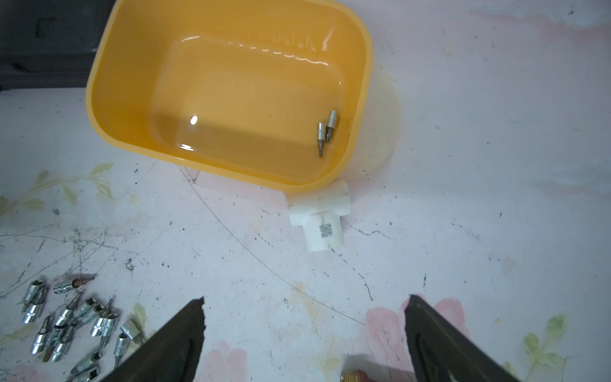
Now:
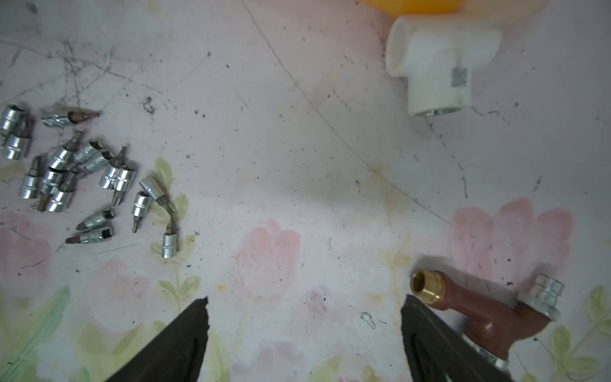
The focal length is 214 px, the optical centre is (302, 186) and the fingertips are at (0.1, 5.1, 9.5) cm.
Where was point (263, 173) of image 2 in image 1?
[213, 304]
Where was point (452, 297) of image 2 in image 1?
out of view
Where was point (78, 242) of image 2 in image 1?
out of view
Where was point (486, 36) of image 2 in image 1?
[339, 200]
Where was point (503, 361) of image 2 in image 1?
out of view
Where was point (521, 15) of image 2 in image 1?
[377, 165]
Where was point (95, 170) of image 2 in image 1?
[88, 321]
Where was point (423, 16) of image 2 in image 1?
[297, 193]
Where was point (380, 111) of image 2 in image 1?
[293, 243]
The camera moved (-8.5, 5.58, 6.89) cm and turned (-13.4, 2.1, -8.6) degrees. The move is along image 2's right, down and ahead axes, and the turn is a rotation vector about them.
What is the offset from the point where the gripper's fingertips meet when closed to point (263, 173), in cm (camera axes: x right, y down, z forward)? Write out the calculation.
Same point in image 1: (213, 304)
Lens distortion: small
With the camera's turn undone = (213, 304) rotated by (13.4, -2.1, 8.6) degrees = (200, 233)
Parallax in x = 200 − 263 = -63 px
Pixels from centre = 200 − 302 = -102 px
Depth = (focal length × move right − pixels from centre × move ahead) / parallax = (214 × (-8.5) − (-102) × 6.89) / (-63) = (-1819 − (-702.78)) / (-63) = -1116.22 / (-63) = 17.7 cm
Right of the camera = (x − centre x) × depth / focal length = (263 − 302) × 17.7 / 214 = -3.2 cm
Down from the camera = (y − centre y) × depth / focal length = (173 − 186) × 17.7 / 214 = -1.1 cm
From the fingertips = (right, down, depth) − fingertips = (-3.2, -1.1, 17.7) − (0.1, 5.1, 9.5) = (-3.3, -6.2, 8.2) cm
Is that point where the fingertips would close? no
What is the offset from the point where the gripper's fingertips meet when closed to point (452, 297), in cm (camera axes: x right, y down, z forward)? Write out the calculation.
Same point in image 1: out of view, so can't triangulate
Estimated depth ≈ 16.1 cm
Right of the camera ≈ 11.3 cm
Down from the camera ≈ 7.8 cm
From the fingertips = (right, down, depth) − fingertips = (11.3, 7.8, 16.1) − (0.1, 5.1, 9.5) = (11.2, 2.7, 6.6) cm
Is that point where the fingertips would close? no
